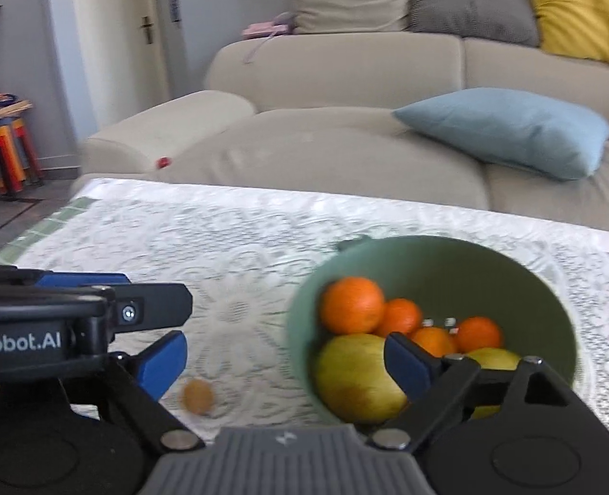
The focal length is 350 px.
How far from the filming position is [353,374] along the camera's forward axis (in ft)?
0.703

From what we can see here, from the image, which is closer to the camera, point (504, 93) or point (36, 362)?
point (36, 362)

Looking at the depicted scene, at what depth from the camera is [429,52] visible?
1.037 m

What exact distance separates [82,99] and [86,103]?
0.051 m

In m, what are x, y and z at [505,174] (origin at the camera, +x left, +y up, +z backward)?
(-0.396, 0.144, -0.618)

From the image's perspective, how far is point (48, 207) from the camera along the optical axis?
6.096 feet

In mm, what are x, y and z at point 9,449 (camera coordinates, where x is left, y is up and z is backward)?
(52, -36, -40)

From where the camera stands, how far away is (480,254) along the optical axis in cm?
27.3

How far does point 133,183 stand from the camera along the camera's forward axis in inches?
27.65

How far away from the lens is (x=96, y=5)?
1.851m

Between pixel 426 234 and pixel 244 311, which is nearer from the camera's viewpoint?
pixel 244 311

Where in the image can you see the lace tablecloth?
(244, 263)

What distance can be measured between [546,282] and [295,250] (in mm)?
309

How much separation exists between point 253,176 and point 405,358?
23.75 inches

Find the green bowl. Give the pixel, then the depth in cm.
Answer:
(459, 258), 28.3 cm

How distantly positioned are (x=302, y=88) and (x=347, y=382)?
1.187 metres

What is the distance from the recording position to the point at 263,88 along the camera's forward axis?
1253 mm

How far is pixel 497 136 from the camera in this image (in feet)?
1.967

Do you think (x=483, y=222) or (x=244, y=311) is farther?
(x=483, y=222)
